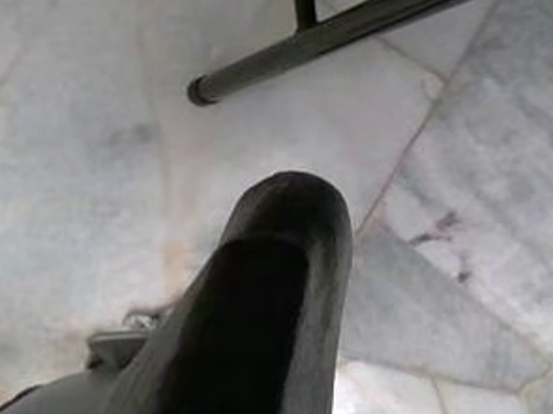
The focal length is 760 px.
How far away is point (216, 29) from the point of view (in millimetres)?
667

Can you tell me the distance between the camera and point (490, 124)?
67.1 cm

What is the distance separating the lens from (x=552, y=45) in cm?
66.6

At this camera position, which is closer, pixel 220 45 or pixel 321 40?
pixel 321 40

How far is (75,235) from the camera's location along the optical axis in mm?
679

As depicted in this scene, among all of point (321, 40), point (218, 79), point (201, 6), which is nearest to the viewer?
point (321, 40)

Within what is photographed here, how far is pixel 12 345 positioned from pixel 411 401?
0.35 meters

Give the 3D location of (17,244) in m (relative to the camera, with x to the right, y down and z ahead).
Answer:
(-0.214, 0.030, 0.681)

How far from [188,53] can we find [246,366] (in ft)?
2.06

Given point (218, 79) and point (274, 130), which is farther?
point (274, 130)

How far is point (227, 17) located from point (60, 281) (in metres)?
0.27

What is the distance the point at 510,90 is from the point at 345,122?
0.512 ft

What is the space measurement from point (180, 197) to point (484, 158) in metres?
0.27

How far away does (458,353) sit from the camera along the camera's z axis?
68.0 cm

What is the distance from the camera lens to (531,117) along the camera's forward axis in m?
0.67

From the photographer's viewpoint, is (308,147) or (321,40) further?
(308,147)

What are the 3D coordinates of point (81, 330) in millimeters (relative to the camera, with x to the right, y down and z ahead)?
(-161, 103, 681)

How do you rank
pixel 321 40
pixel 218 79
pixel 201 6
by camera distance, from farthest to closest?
pixel 201 6 → pixel 218 79 → pixel 321 40

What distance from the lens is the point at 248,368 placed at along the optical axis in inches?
2.49

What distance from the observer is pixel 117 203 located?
0.68 m

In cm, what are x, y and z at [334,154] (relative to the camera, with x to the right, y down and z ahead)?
(5.4, -4.7, 67.5)

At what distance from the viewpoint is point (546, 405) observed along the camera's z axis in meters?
0.68

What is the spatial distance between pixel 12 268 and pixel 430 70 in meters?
0.40
